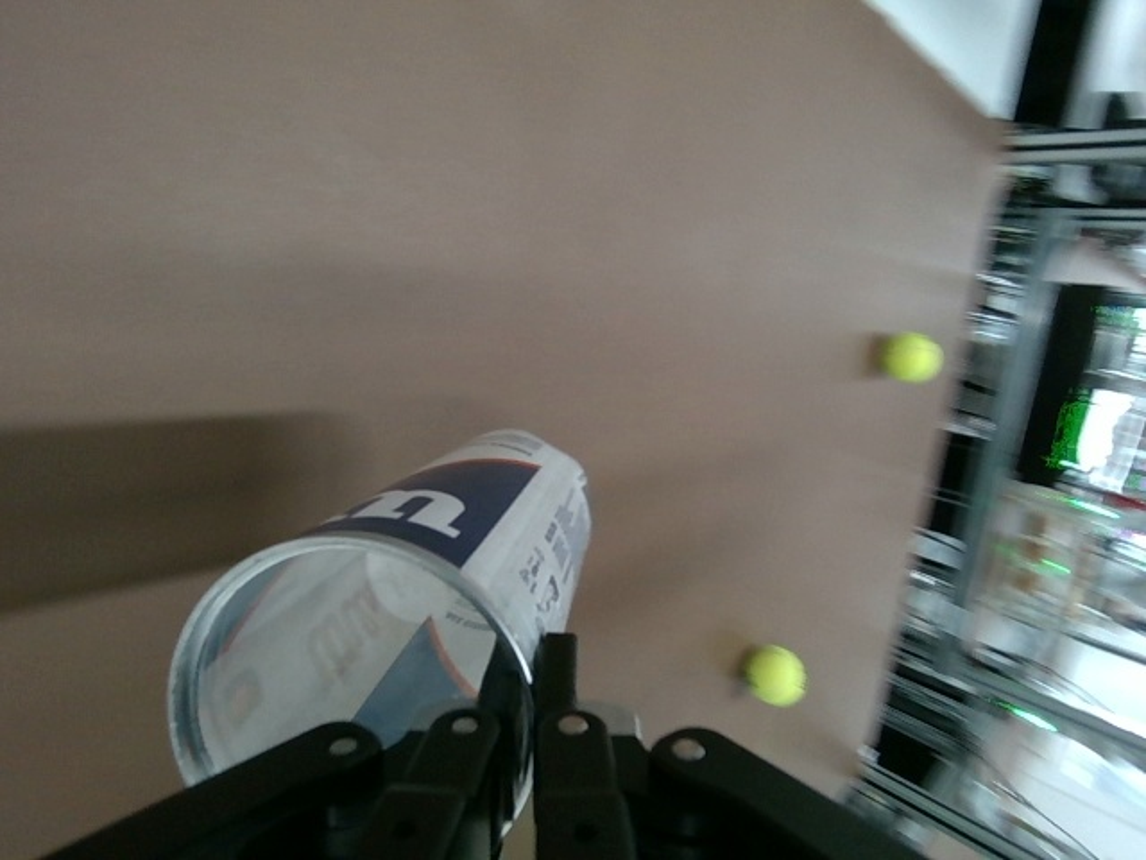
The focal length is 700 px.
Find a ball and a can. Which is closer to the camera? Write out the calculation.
Ball: pixel (774, 670), depth ≈ 81.6 cm
Can: pixel (376, 619), depth ≈ 20.5 cm
Comparison: 20.5 < 81.6
Closer to the camera: can
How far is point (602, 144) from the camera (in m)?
0.481
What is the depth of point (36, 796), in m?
0.315
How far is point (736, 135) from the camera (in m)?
0.593
